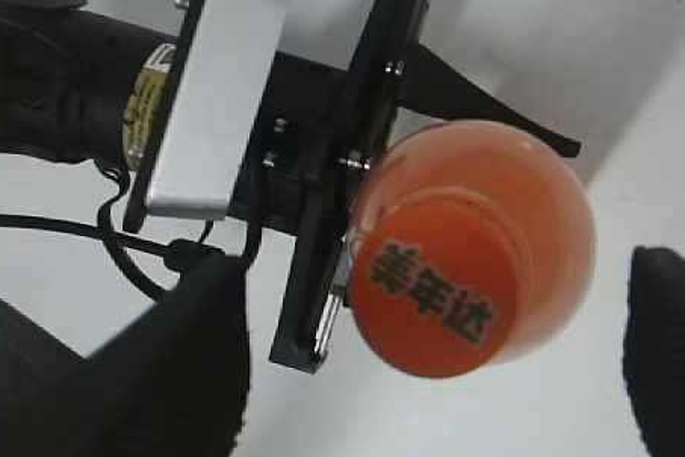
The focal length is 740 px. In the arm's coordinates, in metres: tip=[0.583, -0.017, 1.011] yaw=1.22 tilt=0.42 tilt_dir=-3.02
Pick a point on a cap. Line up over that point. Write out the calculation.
Cap: at (436, 289)
Spot straight below the gripper: (439, 309)
Error right in the image ≈ 0.000 m
Error up in the image ≈ 0.003 m
Image right, in the arm's axes = (cos(yaw), sin(yaw)) = (cos(1.22), sin(1.22)) = (0.344, 0.939)
Image up, in the arm's axes = (-sin(yaw), cos(yaw)) = (-0.939, 0.344)
Move = error right × image right + error up × image up = 0.000 × (0.344, 0.939) + 0.003 × (-0.939, 0.344) = (-0.003, 0.001) m
New position = tip + move = (0.583, -0.017) + (-0.003, 0.001) = (0.580, -0.016) m
Distance to move = √((-0.003)² + 0.001²) = 0.003 m
Lined up to begin with (within 0.02 m)? 0.003 < 0.02, so yes
